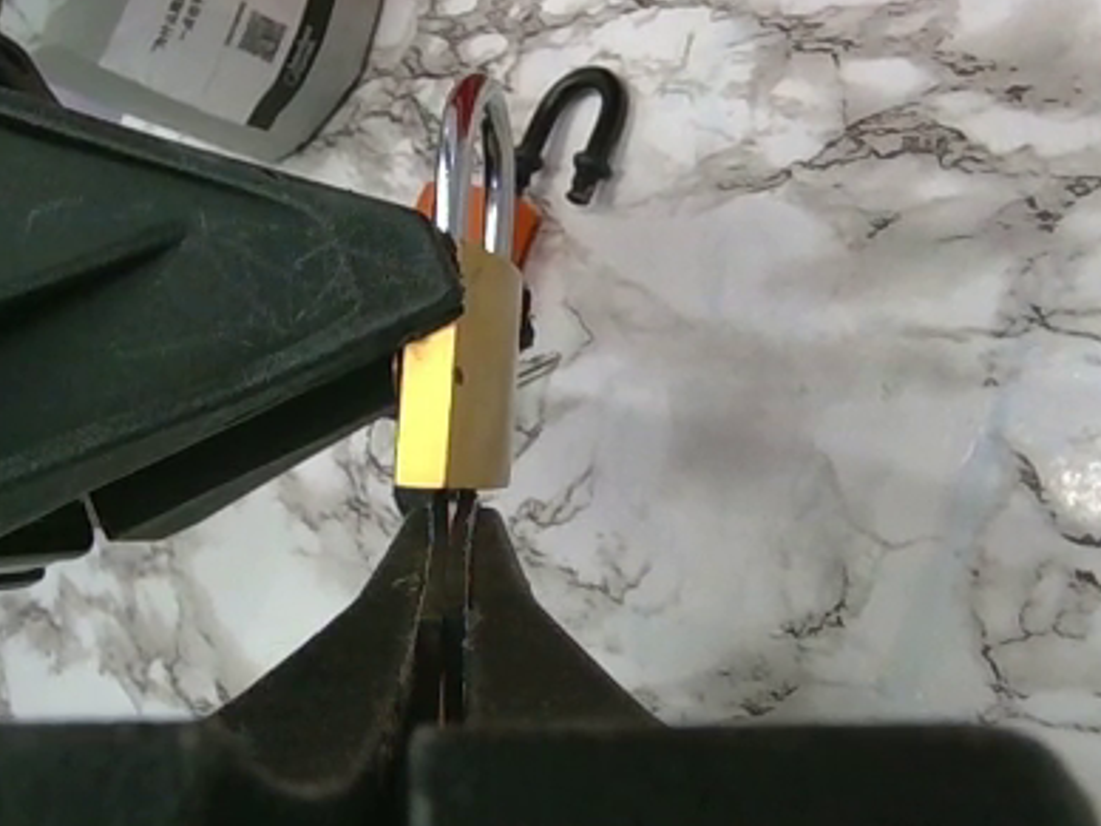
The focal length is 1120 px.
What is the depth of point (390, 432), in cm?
35.0
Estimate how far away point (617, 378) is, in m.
0.282
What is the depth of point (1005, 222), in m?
0.215
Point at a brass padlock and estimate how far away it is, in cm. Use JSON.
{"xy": [455, 415], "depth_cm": 13.9}
